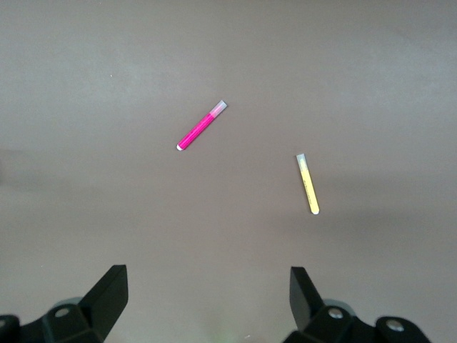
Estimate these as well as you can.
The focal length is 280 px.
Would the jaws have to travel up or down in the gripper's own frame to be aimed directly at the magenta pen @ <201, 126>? up
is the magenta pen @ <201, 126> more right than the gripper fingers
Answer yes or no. No
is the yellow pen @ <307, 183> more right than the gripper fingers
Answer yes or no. Yes
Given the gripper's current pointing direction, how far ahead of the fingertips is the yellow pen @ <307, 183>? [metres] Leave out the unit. 0.413
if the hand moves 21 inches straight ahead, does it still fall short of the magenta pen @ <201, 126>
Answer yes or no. No
